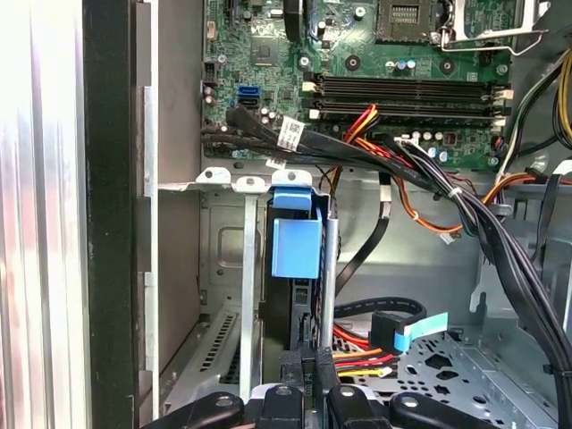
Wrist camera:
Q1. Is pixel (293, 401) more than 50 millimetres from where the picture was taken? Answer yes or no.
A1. yes

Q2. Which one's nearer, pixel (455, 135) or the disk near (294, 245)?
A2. the disk near (294, 245)

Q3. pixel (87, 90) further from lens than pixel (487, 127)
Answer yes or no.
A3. no

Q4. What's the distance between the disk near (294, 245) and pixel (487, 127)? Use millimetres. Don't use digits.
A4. two hundred nineteen millimetres

